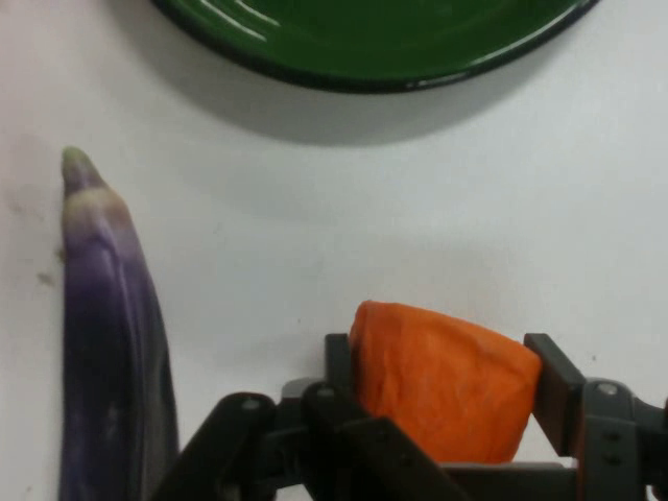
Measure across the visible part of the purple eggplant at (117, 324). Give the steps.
Physical size ≈ 3.6 cm
Endpoints: (63, 324), (162, 325)
Apparent size = √((162 − 63)² + (325 − 324)²) = 99 px
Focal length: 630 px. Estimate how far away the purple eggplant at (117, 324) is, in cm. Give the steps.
Distance = focal length × physical size / apparent size = 630 × 3.6 / 99 = 22.9 cm
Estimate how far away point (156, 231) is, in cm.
25.7
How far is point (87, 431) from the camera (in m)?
0.22
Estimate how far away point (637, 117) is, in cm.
25.9
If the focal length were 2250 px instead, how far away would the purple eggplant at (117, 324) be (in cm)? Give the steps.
Distance = focal length × physical size / apparent size = 2250 × 3.6 / 99 = 81.8 cm
